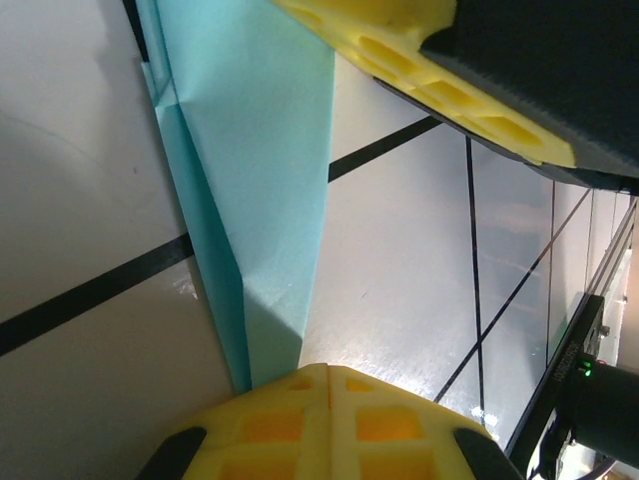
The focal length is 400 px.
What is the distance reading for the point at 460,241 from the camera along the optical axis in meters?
0.142

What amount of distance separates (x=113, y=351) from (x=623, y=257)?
1.852ft

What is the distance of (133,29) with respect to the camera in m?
0.056

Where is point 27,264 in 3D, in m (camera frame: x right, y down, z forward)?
(-0.038, 0.003, 0.051)

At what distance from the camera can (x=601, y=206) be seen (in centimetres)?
32.5

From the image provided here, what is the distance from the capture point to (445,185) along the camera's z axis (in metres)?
0.128

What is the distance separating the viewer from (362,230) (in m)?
0.100

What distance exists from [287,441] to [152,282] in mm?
33

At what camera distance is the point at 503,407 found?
0.212m

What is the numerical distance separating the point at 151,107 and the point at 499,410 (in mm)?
222

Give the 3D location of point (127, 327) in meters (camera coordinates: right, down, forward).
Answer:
(-0.030, 0.013, 0.062)

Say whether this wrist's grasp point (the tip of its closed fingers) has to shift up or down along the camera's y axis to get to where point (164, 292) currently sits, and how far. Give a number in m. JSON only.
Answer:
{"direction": "up", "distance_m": 0.026}

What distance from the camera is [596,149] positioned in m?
0.050

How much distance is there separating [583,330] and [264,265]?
13.05 inches

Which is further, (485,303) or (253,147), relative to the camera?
(485,303)

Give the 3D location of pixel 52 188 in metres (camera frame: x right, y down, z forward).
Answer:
(-0.035, -0.007, 0.052)

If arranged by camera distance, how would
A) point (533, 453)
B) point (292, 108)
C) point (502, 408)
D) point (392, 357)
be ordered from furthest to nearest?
1. point (533, 453)
2. point (502, 408)
3. point (392, 357)
4. point (292, 108)

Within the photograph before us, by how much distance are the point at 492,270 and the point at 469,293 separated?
0.87 inches

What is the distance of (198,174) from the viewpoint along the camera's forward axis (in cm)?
6.6

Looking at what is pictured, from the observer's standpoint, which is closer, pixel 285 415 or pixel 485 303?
pixel 285 415

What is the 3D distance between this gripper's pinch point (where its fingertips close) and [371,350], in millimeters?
23

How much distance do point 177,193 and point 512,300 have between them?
0.597ft

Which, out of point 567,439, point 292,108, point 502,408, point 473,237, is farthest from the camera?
point 567,439

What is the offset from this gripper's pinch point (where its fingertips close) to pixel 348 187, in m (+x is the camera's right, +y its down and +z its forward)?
(0.006, -0.047, 0.000)

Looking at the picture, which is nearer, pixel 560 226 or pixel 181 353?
pixel 181 353

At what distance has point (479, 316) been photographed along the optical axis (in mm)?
167

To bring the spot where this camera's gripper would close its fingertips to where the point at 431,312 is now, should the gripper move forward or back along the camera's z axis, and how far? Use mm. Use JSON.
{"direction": "forward", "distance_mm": 41}
